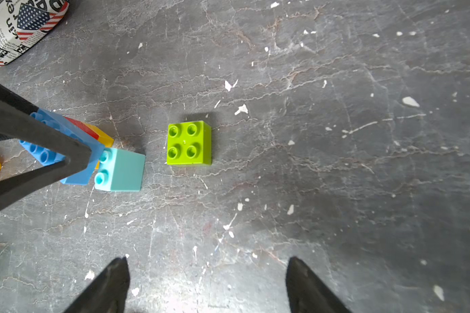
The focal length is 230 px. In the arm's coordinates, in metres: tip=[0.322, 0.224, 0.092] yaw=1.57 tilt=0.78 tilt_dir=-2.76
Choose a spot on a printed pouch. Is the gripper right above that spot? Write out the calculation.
Printed pouch: at (21, 18)
Where the gripper would land: (249, 239)
Error right in the picture ≈ -0.261 m
Error up in the picture ≈ 0.222 m
Picture right, in the arm's axes = (cos(yaw), sin(yaw)) = (cos(1.57), sin(1.57)) = (0.001, 1.000)
Picture up, in the arm's axes = (-sin(yaw), cos(yaw)) = (-1.000, 0.001)
Move = error right * picture right + error up * picture up = -0.261 * (0.001, 1.000) + 0.222 * (-1.000, 0.001) = (-0.222, -0.261) m
Target = tip + move = (0.322, 0.224) + (-0.222, -0.261) = (0.100, -0.037) m
Distance to move = sqrt((-0.222)^2 + (-0.261)^2) = 0.343 m
Lined up (within 0.02 m)? 0.343 >= 0.02, so no
